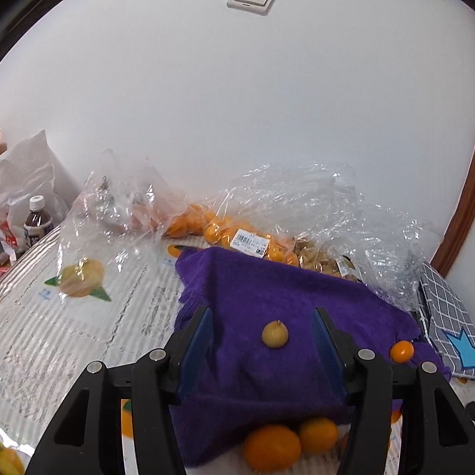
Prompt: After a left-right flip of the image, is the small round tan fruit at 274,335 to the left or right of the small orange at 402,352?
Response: Right

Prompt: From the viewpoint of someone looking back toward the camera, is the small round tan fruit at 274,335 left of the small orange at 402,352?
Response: No

